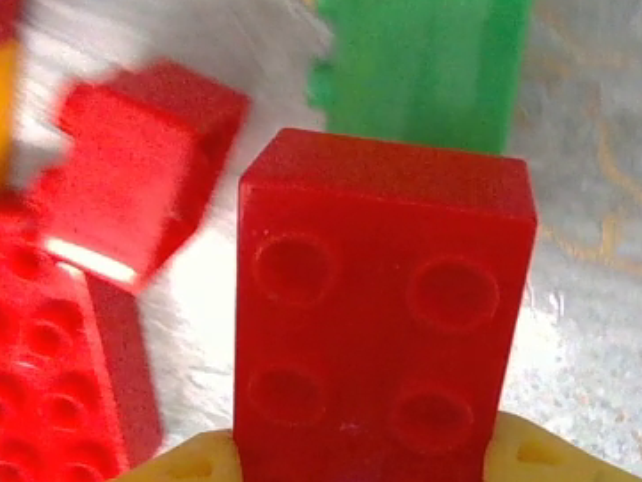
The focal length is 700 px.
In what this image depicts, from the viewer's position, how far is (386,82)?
0.104 meters

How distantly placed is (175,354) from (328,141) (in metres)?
0.088

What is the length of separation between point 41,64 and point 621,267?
0.399 feet

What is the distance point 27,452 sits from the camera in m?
0.149

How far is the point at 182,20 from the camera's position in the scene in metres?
0.131

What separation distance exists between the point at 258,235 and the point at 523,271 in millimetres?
28

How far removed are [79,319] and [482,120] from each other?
87 mm

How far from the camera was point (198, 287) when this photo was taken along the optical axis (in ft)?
0.496

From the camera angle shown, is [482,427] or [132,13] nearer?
[482,427]

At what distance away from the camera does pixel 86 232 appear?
115 mm

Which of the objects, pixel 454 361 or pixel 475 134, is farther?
pixel 475 134

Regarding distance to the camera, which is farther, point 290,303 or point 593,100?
point 593,100

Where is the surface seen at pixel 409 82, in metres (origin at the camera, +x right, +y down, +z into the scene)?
(0.013, -0.023, 0.101)

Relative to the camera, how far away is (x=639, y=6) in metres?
0.116

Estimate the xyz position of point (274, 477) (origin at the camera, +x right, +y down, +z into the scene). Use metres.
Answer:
(-0.006, 0.029, 0.088)

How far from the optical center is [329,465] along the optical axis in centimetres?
8.6

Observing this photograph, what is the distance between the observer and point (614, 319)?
0.451ft

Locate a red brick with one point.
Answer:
(377, 294)
